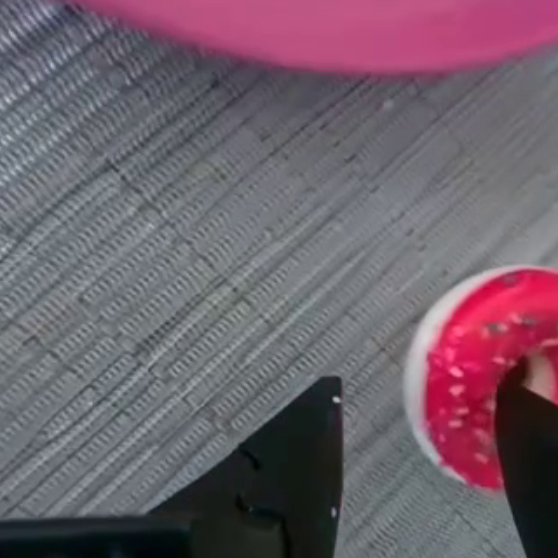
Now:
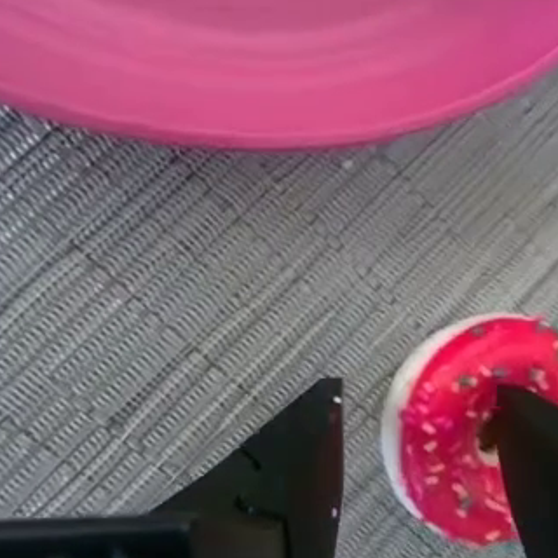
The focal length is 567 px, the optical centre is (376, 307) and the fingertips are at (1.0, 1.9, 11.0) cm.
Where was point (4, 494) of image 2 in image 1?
[28, 414]
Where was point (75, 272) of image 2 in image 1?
[109, 193]
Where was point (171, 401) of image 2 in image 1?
[199, 332]
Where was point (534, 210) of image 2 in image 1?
out of view
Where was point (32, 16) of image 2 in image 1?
out of view
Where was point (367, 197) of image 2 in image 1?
[405, 140]
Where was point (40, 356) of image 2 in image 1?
[71, 277]
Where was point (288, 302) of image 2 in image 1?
[320, 240]
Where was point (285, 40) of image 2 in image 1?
out of view
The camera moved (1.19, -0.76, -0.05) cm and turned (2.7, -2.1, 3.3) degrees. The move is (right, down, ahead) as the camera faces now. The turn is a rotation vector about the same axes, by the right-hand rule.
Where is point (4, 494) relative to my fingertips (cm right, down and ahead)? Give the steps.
Match in image 1: (28, 414)
Lens distortion: small
Corrected for the turn = (28, 414) rotated by (-2.7, 2.1, -3.3) degrees = (60, 458)
Disparity in x = 60 - 4 = 56 px
Pixels from centre = 60 - 376 = -316 px
Depth = (focal length · move right - pixels from centre · move ahead) / disparity = (567 · 1.19 - (-316) · (-0.05)) / 56 = (674.73 - 15.8) / 56 = 658.93 / 56 = 11.8 cm
Right of the camera ≈ -7.9 cm
Down from the camera ≈ 3.9 cm
From the fingertips = (right, down, depth) - fingertips = (-7.9, 3.9, 11.8) - (1.0, 1.9, 11.0) = (-8.9, 2.0, 0.8) cm
Between the fingers? no
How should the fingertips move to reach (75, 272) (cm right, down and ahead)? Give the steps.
Match in image 1: (109, 193)
Lens distortion: small
Corrected for the turn = (109, 193) rotated by (-2.7, 2.1, -3.3) degrees = (131, 237)
Disparity in x = 131 - 75 = 56 px
Pixels from centre = 131 - 376 = -245 px
Depth = (focal length · move right - pixels from centre · move ahead) / disparity = (567 · 1.19 - (-245) · (-0.05)) / 56 = (674.73 - 12.25) / 56 = 662.48 / 56 = 11.8 cm
Right of the camera = (x - centre x) · depth / focal length = (75 - 376) · 11.8 / 567 = -6.3 cm
Down from the camera = (y - centre y) · depth / focal length = (272 - 307) · 11.8 / 567 = -0.7 cm
From the fingertips = (right, down, depth) - fingertips = (-6.3, -0.7, 11.8) - (1.0, 1.9, 11.0) = (-7.3, -2.6, 0.8) cm
Between the fingers? no
